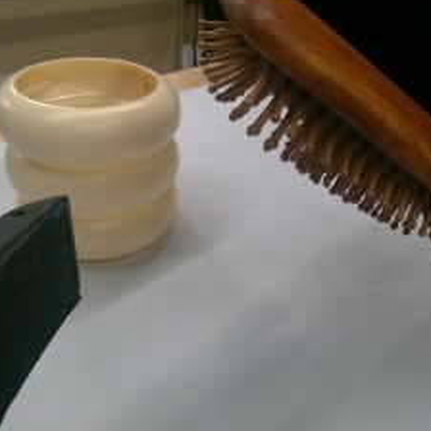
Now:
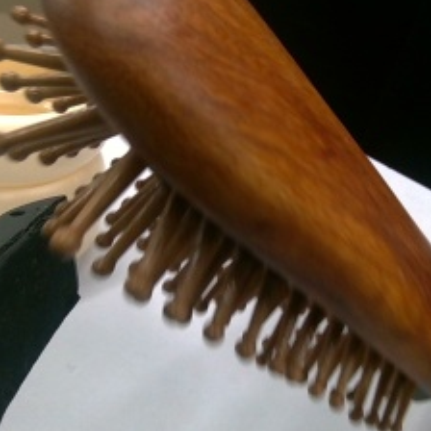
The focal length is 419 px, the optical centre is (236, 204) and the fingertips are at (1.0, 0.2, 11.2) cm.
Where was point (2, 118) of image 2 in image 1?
[96, 109]
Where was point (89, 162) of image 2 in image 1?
[166, 145]
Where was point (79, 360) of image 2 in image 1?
[181, 316]
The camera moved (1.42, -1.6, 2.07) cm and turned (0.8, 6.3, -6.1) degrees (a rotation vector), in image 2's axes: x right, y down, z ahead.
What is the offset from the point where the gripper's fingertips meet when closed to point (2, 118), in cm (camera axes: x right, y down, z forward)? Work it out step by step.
Match in image 1: (96, 109)
Lens distortion: small
Without the rotation = (96, 109) rotated by (-0.8, -6.3, 6.1) degrees = (55, 94)
Shift in x = 55 − 2 = 53 px
Pixels from centre = 55 − 236 = -181 px
Depth = (focal length × move right − pixels from centre × move ahead) / shift = (419 × 1.42 − (-181) × 2.07) / 53 = (594.98 − (-374.67)) / 53 = 969.65 / 53 = 18.3 cm
Right of the camera = (x − centre x) × depth / focal length = (2 − 236) × 18.3 / 419 = -10.2 cm
Down from the camera = (y − centre y) × depth / focal length = (118 − 204) × 18.3 / 419 = -3.8 cm
Offset = (right, down, depth) − fingertips = (-10.2, -3.8, 18.3) − (1.0, 0.2, 11.2) = (-11.2, -4.0, 7.1) cm
If I closed now, would that point be between the fingertips? no
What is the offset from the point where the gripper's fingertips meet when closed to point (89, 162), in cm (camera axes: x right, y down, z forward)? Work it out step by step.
Match in image 1: (166, 145)
Lens distortion: small
Without the rotation = (166, 145) rotated by (-0.8, -6.3, 6.1) degrees = (124, 140)
Shift in x = 124 − 89 = 35 px
Pixels from centre = 124 − 236 = -112 px
Depth = (focal length × move right − pixels from centre × move ahead) / shift = (419 × 1.42 − (-112) × 2.07) / 35 = (594.98 − (-231.84)) / 35 = 826.82 / 35 = 23.6 cm
Right of the camera = (x − centre x) × depth / focal length = (89 − 236) × 23.6 / 419 = -8.3 cm
Down from the camera = (y − centre y) × depth / focal length = (162 − 204) × 23.6 / 419 = -2.4 cm
Offset = (right, down, depth) − fingertips = (-8.3, -2.4, 23.6) − (1.0, 0.2, 11.2) = (-9.3, -2.6, 12.4) cm
If I closed now, would that point be between the fingertips? no
